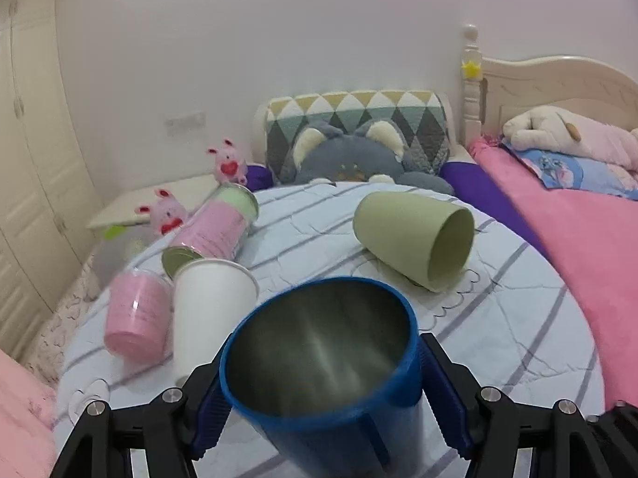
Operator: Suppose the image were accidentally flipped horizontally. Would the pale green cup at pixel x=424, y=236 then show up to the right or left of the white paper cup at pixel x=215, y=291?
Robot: left
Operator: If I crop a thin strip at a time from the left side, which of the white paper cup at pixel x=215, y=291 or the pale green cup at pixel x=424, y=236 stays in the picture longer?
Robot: the pale green cup
